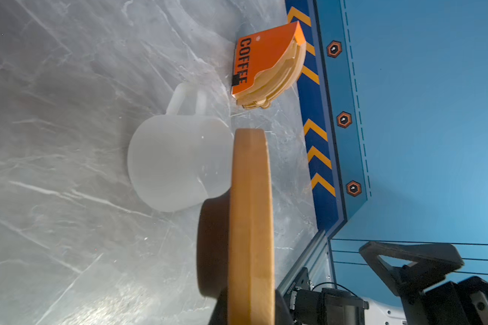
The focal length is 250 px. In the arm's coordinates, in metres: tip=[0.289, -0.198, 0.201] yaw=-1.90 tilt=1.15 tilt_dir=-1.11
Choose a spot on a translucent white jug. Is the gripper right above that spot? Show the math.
Translucent white jug: pixel (180, 148)
Going straight down, the gripper lands at: (37, 267)
Error right in the picture ≈ 0.070 m
Error up in the picture ≈ 0.093 m
Picture right, in the arm's axes = (cos(yaw), sin(yaw)) = (cos(-1.90), sin(-1.90)) = (-0.323, -0.946)
Picture up, in the arm's axes = (-sin(yaw), cos(yaw)) = (0.946, -0.323)
Move = error right × picture right + error up × picture up = 0.070 × (-0.323, -0.946) + 0.093 × (0.946, -0.323) = (0.065, -0.096) m
Goal = tip + move = (0.289, -0.198) + (0.065, -0.096) = (0.354, -0.294) m
Length of the move = √(0.065² + (-0.096)²) = 0.116 m
Lined up (within 0.02 m)? 0.116 ≥ 0.02, so no
